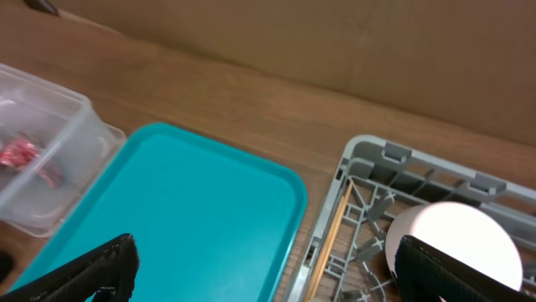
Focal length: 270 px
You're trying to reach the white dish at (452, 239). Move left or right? right
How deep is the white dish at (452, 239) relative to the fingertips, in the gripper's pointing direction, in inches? 5.1
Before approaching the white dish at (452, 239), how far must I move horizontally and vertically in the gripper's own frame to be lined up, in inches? 7.0 right, 4.5 down
